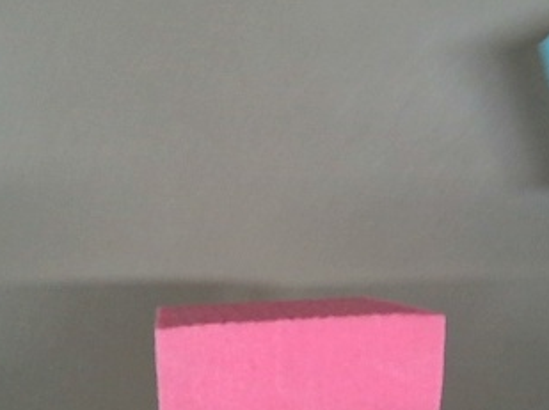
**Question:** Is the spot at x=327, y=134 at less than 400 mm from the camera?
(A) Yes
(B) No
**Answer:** (A)

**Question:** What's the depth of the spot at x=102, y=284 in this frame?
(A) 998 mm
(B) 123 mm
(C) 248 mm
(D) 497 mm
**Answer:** (C)

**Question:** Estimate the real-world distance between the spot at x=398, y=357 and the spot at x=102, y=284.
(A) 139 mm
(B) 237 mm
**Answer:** (A)

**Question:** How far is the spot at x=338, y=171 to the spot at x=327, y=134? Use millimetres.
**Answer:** 14 mm

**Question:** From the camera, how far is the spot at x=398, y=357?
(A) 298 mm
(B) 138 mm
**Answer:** (B)

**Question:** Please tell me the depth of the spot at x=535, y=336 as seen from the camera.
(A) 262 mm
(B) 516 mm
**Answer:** (A)

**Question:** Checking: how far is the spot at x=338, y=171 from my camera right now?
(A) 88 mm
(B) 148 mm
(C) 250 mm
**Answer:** (C)

